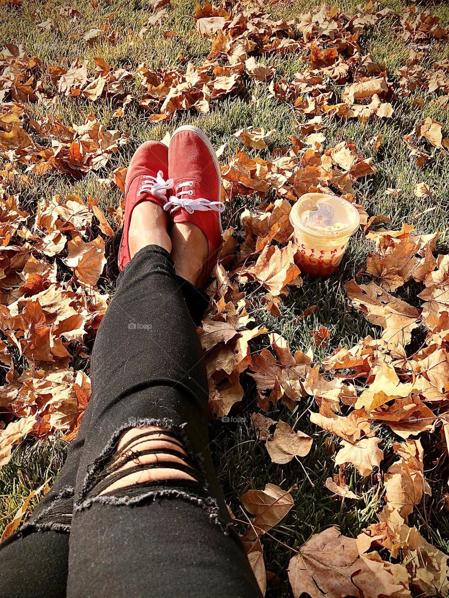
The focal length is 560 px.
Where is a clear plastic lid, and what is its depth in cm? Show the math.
Position in the image: (324, 216)
Edges: (291, 211), (359, 220)
Size in pixels = √((359 - 291)² + (220 - 211)²) = 69 px
True size ≈ 9.2 cm
Depth = focal length · true size / size in pixels = 560 · 9.2 / 69 = 74.7 cm
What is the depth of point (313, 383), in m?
0.647
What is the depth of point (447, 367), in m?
0.614
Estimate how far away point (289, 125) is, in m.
0.998
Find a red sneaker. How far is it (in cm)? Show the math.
Position in the image: (196, 187)
Edges: (184, 125), (211, 271)
Size in pixels = √((211 - 184)² + (271 - 125)²) = 148 px
True size ≈ 22.9 cm
Depth = focal length · true size / size in pixels = 560 · 22.9 / 148 = 86.6 cm
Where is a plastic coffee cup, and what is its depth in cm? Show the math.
Position in the image: (322, 231)
Edges: (315, 275), (328, 194)
Size in pixels = √((328 - 315)² + (275 - 194)²) = 82 px
True size ≈ 10.9 cm
Depth = focal length · true size / size in pixels = 560 · 10.9 / 82 = 74.4 cm
